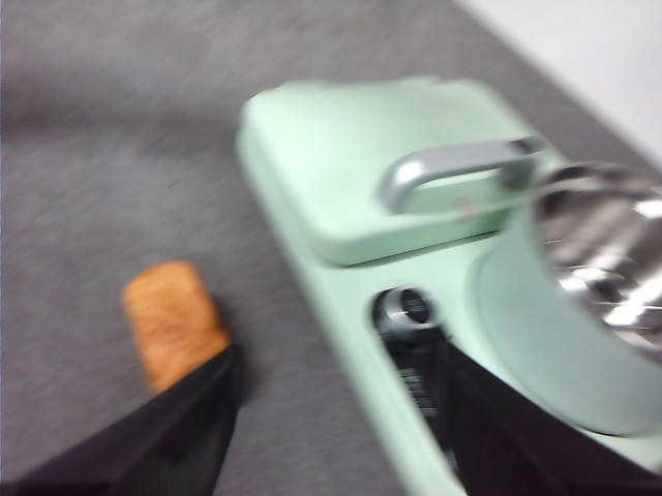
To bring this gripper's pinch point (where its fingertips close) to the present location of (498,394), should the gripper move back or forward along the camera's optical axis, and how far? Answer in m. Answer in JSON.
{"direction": "back", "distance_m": 0.032}

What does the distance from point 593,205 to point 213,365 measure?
0.288 m

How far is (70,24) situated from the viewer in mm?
521

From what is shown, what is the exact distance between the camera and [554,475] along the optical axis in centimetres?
6.8

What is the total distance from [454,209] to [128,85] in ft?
1.171

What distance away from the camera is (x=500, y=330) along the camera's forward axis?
29.5 centimetres

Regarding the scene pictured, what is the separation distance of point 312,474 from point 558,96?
64.4 centimetres

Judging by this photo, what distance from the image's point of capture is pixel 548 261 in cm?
25.2

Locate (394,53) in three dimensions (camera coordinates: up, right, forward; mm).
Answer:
(271, 78, 656)

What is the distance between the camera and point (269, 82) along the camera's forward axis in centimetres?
54.0

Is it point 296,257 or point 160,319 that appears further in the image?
point 296,257

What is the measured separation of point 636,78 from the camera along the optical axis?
645 mm

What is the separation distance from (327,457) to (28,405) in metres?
0.179

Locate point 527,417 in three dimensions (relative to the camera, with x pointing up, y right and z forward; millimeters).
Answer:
(-30, 33, 83)

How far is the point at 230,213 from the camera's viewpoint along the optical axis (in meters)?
0.401

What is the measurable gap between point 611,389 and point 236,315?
0.240 m

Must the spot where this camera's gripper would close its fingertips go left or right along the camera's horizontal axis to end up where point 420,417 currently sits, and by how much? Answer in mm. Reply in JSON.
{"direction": "right", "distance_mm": 45}

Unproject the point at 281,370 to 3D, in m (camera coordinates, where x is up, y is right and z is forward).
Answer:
(-0.086, -0.040, 0.321)

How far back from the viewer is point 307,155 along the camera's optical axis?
339mm

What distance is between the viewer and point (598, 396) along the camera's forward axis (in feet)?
0.849

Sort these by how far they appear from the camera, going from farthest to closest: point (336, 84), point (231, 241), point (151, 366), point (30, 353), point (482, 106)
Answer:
point (336, 84) → point (482, 106) → point (231, 241) → point (30, 353) → point (151, 366)

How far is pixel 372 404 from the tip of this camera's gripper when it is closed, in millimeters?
166

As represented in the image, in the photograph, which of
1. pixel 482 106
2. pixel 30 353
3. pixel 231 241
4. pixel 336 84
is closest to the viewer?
pixel 30 353

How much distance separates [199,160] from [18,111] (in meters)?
0.164

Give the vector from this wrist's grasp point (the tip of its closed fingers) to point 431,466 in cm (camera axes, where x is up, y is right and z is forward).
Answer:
(-8.8, 4.8, 12.7)

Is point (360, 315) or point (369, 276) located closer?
point (360, 315)

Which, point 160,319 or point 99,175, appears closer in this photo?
point 160,319
